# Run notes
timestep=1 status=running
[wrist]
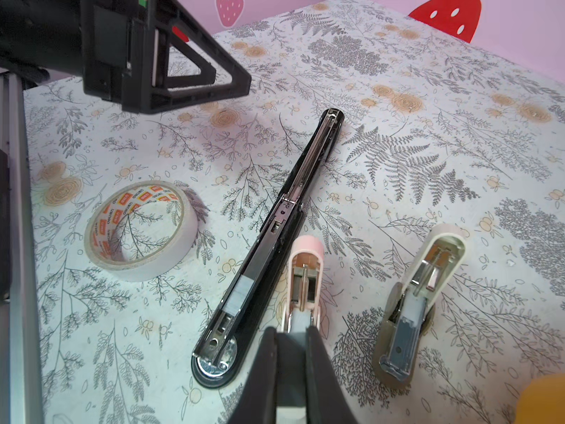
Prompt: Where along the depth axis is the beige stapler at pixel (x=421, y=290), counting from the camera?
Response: 0.172 m

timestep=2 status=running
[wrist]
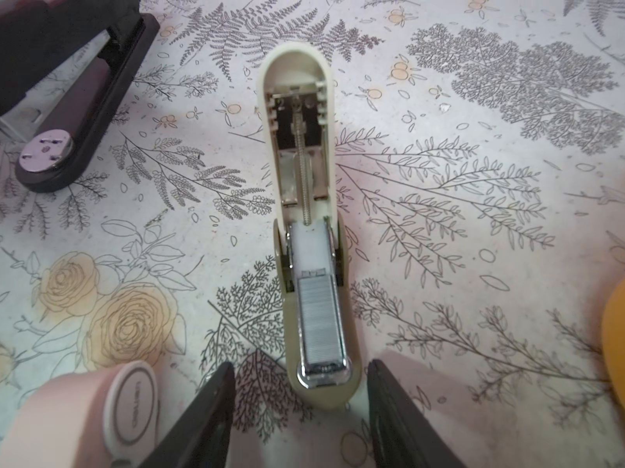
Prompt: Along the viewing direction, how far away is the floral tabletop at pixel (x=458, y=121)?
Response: 0.153 m

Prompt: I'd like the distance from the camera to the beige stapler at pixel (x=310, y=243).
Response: 0.100 m

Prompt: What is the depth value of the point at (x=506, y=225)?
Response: 0.126 m

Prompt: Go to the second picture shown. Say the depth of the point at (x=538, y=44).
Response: 0.178 m

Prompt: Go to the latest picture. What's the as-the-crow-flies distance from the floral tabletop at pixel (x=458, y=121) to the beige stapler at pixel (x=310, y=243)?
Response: 0.118 m

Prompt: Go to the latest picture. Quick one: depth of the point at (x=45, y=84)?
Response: 0.131 m

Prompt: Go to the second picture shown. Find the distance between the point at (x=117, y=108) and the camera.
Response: 0.166 m

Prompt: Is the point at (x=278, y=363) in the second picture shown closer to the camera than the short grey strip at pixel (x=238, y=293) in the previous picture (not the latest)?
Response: yes

